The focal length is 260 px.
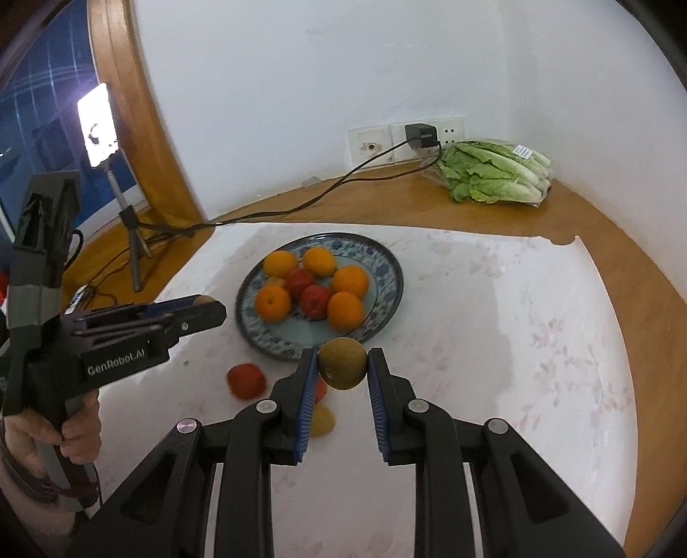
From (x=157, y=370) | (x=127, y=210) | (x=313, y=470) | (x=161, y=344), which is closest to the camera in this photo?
(x=161, y=344)

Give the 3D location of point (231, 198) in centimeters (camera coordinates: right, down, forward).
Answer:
(-23.3, -18.1, 48.0)

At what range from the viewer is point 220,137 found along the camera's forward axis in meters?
0.390

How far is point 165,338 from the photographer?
4.41 inches

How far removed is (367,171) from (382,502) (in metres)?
0.532

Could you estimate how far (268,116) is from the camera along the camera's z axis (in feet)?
1.289

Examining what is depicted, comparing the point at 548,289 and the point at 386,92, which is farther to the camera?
the point at 386,92

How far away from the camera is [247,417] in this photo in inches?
2.58

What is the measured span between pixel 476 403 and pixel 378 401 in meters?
0.137

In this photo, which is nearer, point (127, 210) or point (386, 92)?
point (127, 210)

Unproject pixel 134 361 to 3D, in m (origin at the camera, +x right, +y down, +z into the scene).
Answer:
(-0.100, 0.035, 0.091)

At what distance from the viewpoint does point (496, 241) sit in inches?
11.40

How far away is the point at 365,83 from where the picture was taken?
0.389 m

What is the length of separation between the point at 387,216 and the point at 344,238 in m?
0.096

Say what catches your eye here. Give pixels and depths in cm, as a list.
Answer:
- bagged lettuce (494, 174): 34.3 cm

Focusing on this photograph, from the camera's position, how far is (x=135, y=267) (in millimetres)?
362

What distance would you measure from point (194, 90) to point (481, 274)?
0.535 meters

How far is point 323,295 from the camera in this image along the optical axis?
23.8 centimetres
